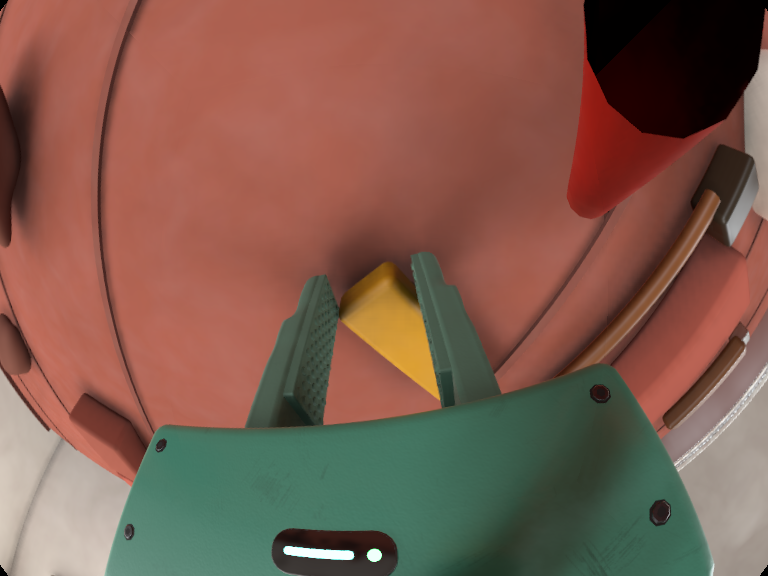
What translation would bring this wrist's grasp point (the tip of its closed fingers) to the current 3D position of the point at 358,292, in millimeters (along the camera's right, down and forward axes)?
(-7, 10, -11)

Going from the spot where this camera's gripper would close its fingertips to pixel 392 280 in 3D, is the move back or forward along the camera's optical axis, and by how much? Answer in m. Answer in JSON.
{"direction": "back", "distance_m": 0.020}

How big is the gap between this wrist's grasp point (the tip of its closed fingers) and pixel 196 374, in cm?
17.1

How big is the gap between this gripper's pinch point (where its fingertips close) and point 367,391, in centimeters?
9.7

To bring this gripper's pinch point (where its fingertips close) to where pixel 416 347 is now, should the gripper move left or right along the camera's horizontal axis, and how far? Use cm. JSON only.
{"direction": "right", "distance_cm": 2.2}

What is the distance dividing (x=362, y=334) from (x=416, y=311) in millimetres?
29

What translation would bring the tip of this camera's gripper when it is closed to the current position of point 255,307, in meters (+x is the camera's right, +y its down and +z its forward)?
(-0.070, 0.020, 0.010)

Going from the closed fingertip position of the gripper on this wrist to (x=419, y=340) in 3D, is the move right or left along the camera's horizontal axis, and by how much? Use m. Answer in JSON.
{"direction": "right", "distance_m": 0.023}

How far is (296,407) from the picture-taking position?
0.250 ft

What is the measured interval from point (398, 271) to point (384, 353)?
1.73 inches

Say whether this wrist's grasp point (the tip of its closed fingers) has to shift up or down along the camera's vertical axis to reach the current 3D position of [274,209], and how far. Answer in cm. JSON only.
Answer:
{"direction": "up", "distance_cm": 2.9}

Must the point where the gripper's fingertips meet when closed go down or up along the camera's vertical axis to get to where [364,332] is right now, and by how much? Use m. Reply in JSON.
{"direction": "down", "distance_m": 0.030}

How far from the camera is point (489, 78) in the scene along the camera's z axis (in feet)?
0.315

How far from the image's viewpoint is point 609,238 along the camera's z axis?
13.7cm

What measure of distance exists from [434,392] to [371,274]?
84mm

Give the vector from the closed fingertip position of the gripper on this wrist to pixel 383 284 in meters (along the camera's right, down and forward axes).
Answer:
(0.005, 0.007, -0.020)

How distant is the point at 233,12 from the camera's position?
0.072 meters

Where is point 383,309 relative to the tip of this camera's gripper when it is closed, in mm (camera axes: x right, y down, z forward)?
(5, 18, -15)

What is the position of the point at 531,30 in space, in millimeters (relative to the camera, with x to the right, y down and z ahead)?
(68, -119, 80)

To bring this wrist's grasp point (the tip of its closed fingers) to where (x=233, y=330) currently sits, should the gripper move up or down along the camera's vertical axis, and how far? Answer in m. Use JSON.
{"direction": "down", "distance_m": 0.035}
